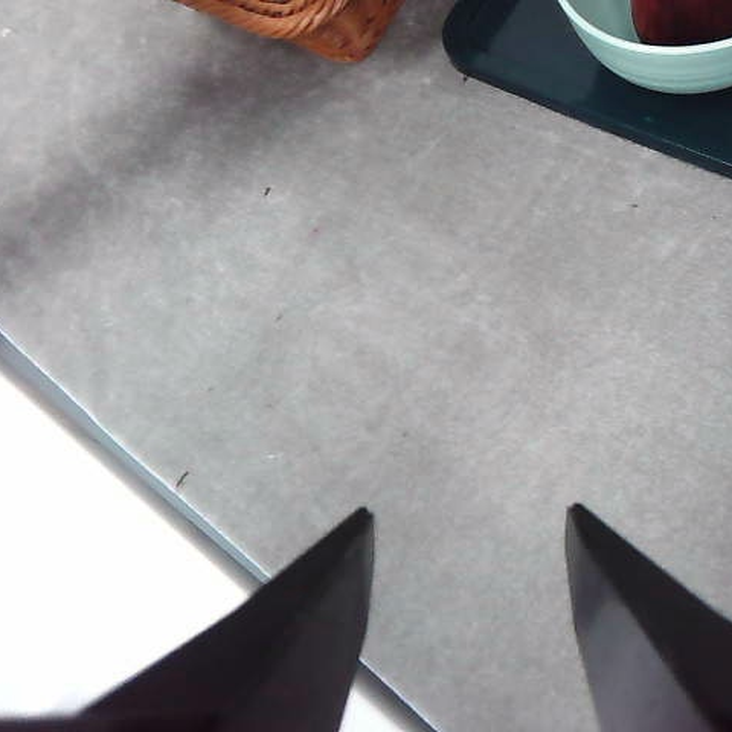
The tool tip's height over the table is 157 millimetres.
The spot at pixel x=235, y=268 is 0 millimetres above the table.
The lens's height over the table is 278 millimetres.
